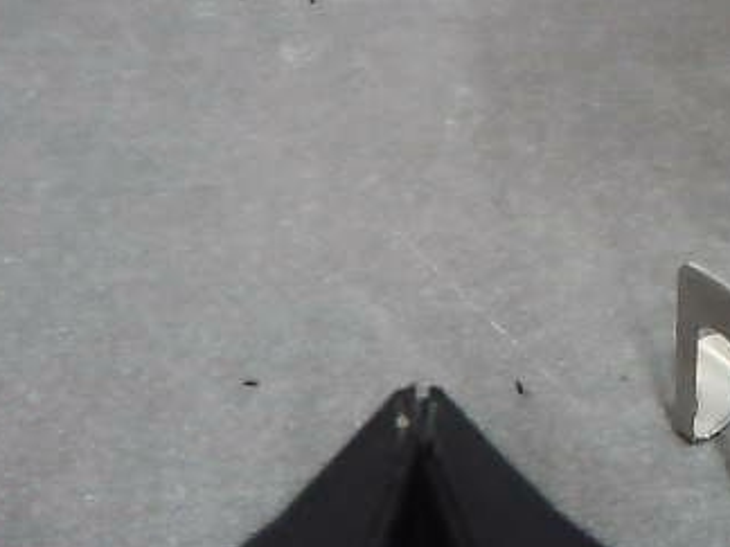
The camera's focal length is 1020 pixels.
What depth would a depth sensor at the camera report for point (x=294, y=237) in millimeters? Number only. 333
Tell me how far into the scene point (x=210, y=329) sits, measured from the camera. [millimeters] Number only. 301
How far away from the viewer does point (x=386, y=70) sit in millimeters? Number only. 419
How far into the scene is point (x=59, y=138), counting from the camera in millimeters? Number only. 389
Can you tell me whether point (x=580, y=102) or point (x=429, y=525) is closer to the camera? point (x=429, y=525)
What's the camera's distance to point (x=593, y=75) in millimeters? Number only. 407
